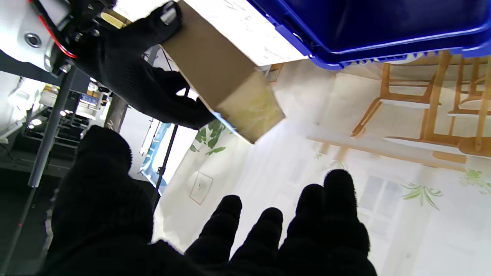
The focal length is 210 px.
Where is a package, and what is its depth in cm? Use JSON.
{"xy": [225, 78], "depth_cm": 14.8}
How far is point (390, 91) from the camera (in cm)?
65.0
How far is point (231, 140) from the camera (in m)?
0.874
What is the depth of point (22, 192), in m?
3.300
